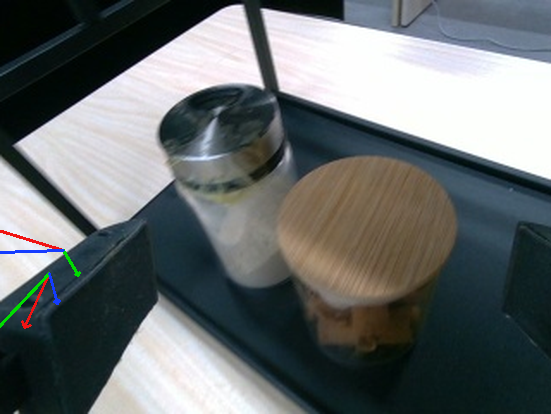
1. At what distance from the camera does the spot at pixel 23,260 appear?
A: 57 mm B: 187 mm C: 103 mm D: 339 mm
D
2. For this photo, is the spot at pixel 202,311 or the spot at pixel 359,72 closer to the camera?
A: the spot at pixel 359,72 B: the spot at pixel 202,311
B
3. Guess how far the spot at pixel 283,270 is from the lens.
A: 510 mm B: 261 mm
B
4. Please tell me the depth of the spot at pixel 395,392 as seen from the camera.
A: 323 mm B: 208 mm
B
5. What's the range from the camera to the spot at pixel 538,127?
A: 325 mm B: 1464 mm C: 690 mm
A
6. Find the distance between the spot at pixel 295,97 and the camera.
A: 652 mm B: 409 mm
B
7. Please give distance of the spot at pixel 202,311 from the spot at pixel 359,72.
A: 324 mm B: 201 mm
A
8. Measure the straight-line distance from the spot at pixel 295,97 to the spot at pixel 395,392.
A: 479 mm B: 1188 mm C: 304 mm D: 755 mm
C
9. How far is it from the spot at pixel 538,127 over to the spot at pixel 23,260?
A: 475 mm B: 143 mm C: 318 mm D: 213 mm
A
